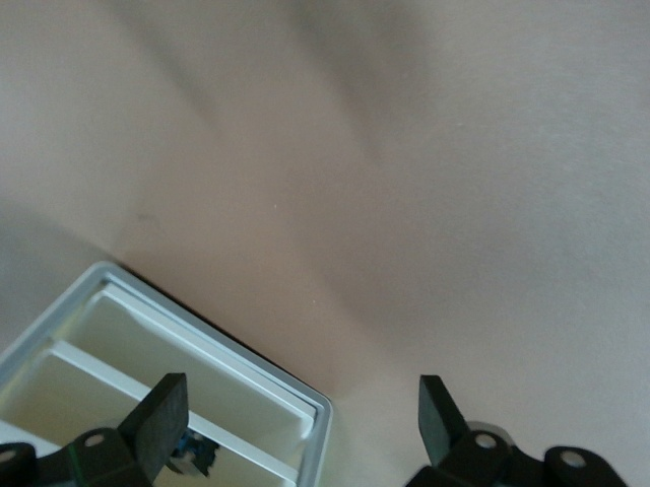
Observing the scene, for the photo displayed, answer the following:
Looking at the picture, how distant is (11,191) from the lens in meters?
0.354

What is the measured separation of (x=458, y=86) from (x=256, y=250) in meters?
0.192

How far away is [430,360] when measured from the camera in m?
0.354

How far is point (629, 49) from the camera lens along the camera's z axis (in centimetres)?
18.1

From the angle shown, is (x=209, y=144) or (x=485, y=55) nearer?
(x=485, y=55)

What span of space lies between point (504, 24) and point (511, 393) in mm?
302

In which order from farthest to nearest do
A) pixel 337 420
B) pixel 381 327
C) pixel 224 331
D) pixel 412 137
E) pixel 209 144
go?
pixel 337 420 > pixel 224 331 > pixel 381 327 > pixel 209 144 > pixel 412 137

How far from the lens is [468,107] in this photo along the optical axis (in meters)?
0.214

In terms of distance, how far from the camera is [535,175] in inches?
8.96

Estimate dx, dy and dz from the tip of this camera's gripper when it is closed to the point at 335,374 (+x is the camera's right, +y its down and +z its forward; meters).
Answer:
(0.018, 0.069, 0.241)

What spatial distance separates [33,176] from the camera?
335mm

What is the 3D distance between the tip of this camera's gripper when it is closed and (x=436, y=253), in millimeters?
156

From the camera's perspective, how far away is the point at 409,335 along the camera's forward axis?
34.0 cm

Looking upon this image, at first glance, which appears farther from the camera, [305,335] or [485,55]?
[305,335]

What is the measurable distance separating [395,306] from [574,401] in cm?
18.1

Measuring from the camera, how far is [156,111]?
0.265 m

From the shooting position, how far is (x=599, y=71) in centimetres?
18.9

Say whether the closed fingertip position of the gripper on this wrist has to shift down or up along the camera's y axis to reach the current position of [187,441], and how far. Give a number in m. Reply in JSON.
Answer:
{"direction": "down", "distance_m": 0.113}

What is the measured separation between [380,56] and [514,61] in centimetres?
6.7

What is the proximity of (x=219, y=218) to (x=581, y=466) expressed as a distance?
273 millimetres

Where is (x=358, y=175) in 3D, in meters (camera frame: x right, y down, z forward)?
(0.019, -0.047, 0.257)

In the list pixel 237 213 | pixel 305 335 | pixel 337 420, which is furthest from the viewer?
pixel 337 420

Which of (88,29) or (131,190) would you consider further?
(131,190)

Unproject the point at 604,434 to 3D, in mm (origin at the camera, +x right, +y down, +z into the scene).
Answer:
(252, 171, 356)

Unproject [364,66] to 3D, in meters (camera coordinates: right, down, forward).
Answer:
(0.020, -0.099, 0.215)

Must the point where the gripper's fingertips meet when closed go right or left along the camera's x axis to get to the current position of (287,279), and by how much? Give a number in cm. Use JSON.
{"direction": "left", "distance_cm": 2.4}

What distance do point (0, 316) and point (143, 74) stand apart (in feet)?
1.510
